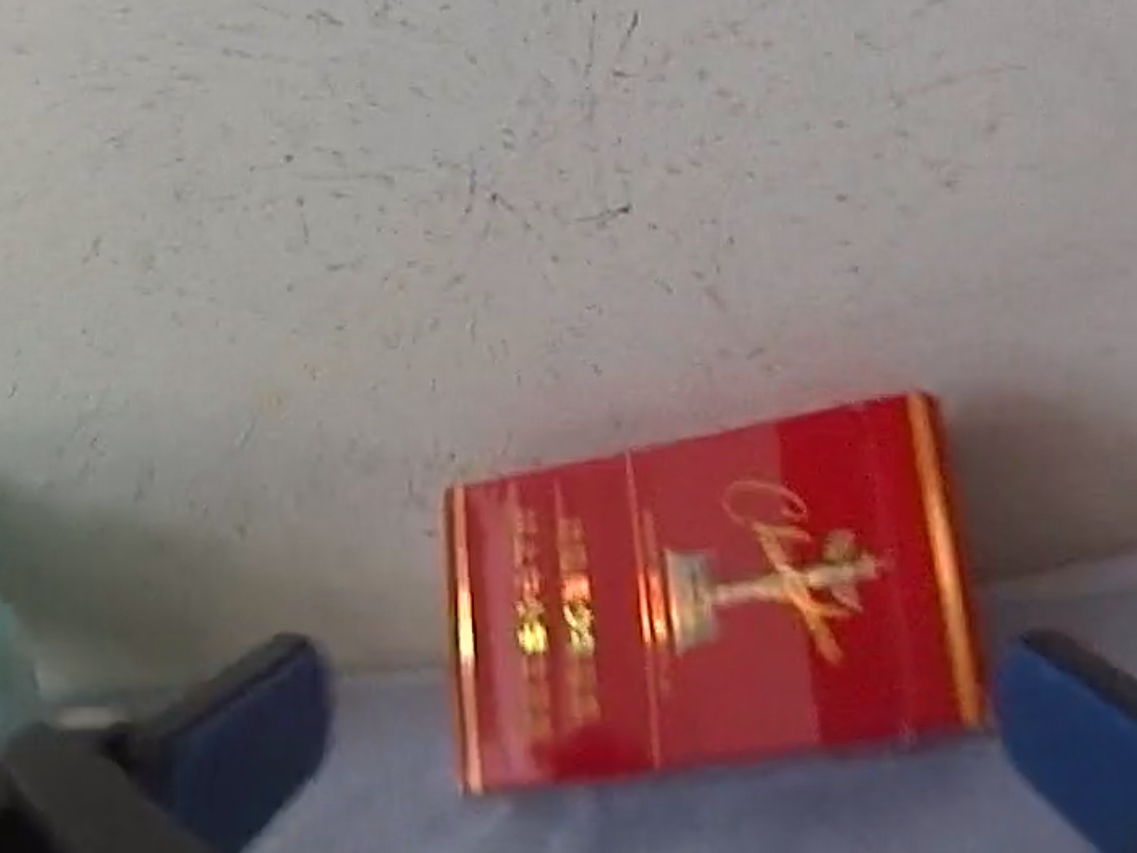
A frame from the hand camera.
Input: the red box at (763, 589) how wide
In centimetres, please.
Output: 5.1 centimetres
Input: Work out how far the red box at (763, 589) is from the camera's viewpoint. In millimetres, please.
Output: 180 millimetres
